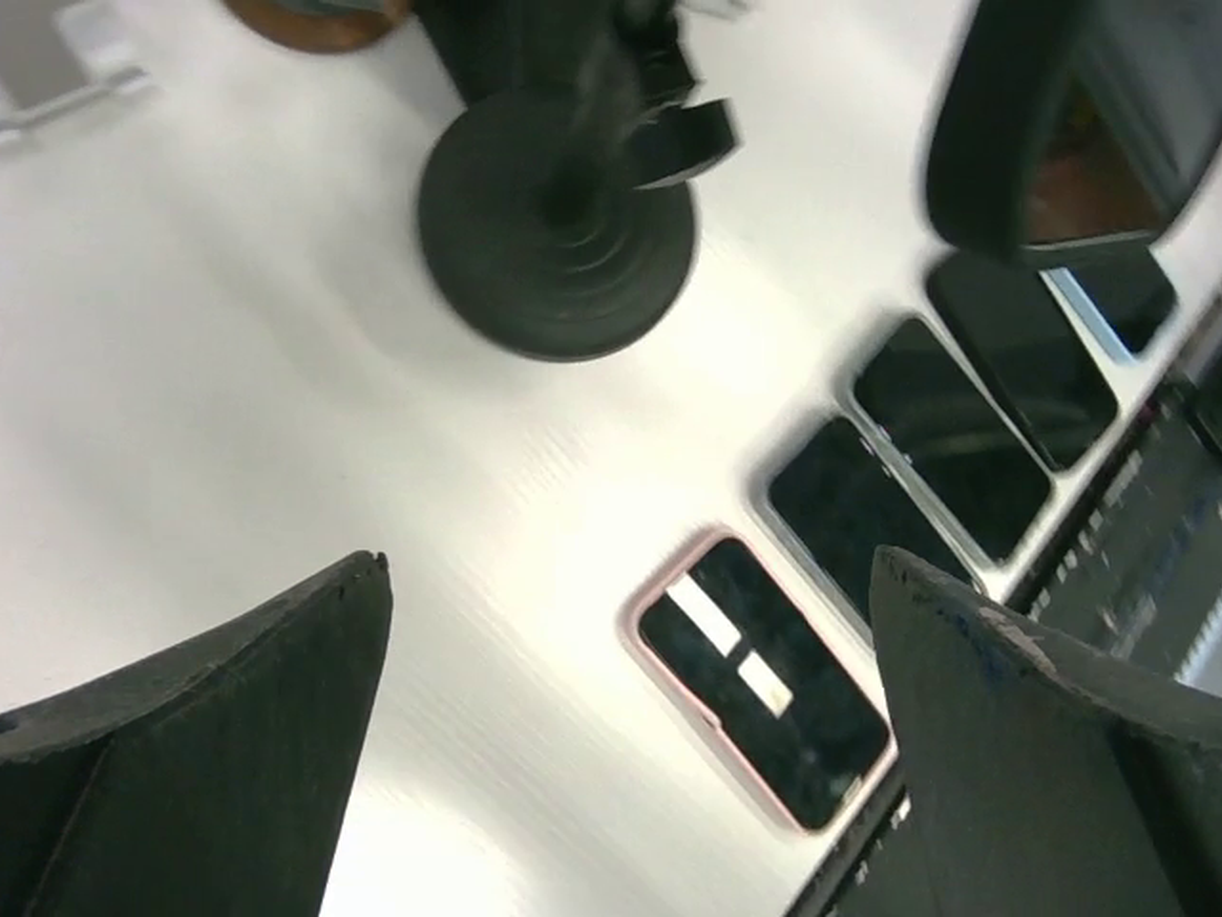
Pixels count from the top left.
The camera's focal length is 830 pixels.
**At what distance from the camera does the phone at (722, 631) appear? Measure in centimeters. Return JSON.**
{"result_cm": 39.6}

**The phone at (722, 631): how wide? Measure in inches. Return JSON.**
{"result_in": 2.7}

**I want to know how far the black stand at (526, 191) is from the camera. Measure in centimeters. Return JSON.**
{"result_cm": 33.8}

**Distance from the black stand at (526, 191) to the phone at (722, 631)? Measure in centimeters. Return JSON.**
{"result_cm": 21.9}

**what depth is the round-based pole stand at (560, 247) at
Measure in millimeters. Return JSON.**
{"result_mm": 341}

